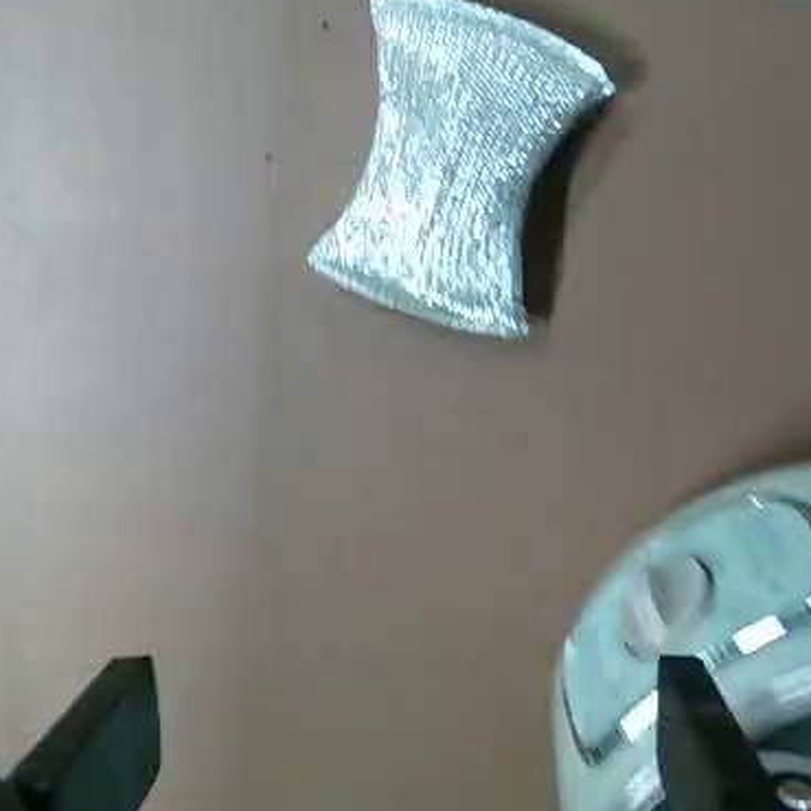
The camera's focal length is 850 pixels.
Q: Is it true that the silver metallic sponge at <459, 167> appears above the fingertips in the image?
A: Yes.
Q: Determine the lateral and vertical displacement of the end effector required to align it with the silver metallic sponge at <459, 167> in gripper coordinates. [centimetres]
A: 0.7 centimetres right, 11.1 centimetres up.
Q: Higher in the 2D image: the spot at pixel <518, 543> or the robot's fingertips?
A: The spot at pixel <518, 543>.
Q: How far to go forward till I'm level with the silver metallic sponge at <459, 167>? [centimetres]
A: 19.0 centimetres.
